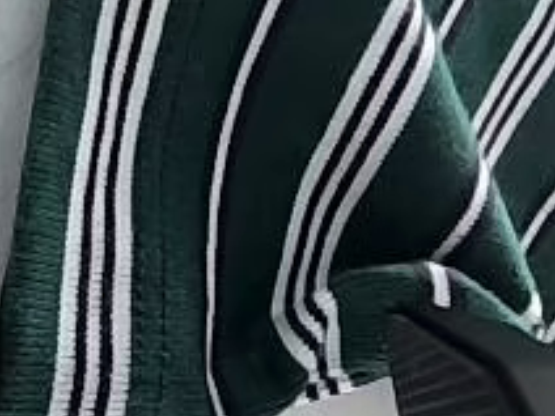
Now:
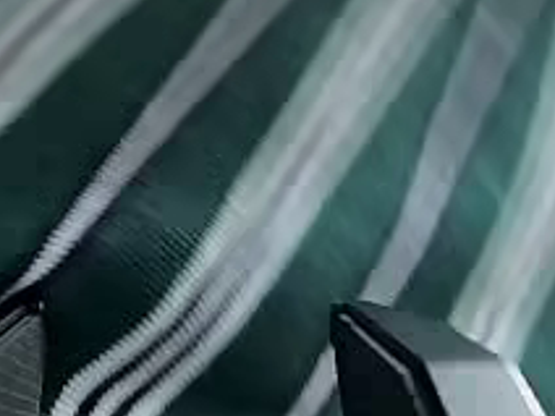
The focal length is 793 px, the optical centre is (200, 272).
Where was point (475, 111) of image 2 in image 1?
out of view
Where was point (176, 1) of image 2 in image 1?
out of view
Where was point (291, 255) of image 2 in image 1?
out of view
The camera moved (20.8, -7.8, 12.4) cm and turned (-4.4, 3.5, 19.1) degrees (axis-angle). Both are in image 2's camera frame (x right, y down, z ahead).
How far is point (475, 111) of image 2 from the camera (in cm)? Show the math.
Same point in image 1: out of view, so can't triangulate
Depth ≈ 13.5 cm
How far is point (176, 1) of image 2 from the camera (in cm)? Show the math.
Same point in image 1: out of view, so can't triangulate
Depth ≈ 10.6 cm
